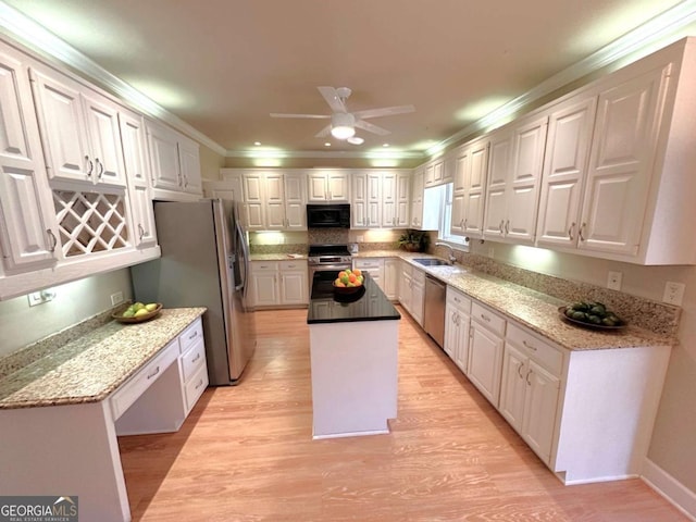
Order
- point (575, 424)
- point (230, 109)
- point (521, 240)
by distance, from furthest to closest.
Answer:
point (230, 109)
point (521, 240)
point (575, 424)

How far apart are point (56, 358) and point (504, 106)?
4.14 metres

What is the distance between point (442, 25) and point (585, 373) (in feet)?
7.12

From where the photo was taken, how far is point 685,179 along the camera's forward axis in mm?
1378

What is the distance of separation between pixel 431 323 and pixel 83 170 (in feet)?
11.2

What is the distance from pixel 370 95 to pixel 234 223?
5.81 ft

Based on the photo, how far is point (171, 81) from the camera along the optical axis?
88.7 inches

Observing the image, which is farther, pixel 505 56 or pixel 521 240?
pixel 521 240

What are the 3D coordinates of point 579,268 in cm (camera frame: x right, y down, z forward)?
(176, 5, 209)

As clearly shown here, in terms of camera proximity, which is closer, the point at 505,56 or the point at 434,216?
the point at 505,56

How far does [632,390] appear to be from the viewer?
1.62 meters

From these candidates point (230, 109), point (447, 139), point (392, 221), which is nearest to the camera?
point (230, 109)

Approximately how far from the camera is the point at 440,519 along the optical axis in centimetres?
150

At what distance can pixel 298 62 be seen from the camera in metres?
1.99

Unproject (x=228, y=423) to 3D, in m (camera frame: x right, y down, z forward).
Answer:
(-0.97, 1.32, 2.23)

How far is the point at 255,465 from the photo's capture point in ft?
6.04

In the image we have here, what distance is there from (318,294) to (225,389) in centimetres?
132

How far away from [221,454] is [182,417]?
0.48m

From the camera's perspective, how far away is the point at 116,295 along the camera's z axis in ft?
7.41

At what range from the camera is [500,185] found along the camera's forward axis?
2.53 metres

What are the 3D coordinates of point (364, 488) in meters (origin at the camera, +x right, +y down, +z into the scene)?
(0.10, 1.39, 1.67)

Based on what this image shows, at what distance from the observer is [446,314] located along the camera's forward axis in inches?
118

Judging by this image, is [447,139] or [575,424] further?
[447,139]
